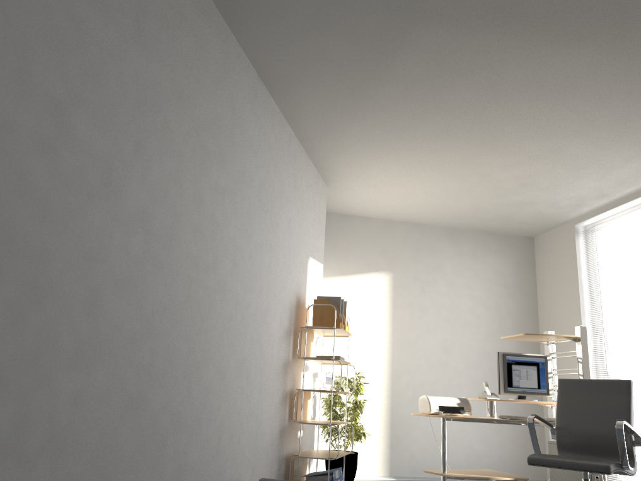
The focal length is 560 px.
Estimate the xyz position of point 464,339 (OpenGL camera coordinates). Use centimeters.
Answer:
(174, -120, -676)

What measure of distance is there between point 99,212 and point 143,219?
1.03 ft

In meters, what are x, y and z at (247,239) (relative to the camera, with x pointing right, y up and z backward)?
(-0.48, 0.01, -3.70)

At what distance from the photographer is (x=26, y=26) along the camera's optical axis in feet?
5.99

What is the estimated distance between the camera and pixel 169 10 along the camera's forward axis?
108 inches

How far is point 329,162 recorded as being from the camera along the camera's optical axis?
17.5 ft

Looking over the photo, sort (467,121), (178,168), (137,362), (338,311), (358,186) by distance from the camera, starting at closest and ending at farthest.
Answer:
(137,362) → (178,168) → (467,121) → (338,311) → (358,186)

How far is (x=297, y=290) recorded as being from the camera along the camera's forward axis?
189 inches

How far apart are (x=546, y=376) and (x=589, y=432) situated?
1.35 metres

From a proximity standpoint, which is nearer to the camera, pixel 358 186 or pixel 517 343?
pixel 358 186

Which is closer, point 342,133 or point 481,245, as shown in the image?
point 342,133

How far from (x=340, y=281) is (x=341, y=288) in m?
0.08

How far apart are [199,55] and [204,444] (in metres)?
2.12

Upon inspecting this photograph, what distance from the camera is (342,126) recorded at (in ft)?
15.2

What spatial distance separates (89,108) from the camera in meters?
2.13

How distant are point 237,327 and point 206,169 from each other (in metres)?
1.03

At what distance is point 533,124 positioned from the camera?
14.5 ft

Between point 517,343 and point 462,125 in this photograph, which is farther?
point 517,343

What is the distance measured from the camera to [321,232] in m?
5.67

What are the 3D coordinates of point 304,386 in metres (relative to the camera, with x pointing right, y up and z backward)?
(-0.14, -1.30, -4.98)

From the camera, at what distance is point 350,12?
3.26 meters

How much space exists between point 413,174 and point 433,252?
1.70 meters

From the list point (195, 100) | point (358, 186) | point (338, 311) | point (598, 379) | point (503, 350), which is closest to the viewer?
point (195, 100)
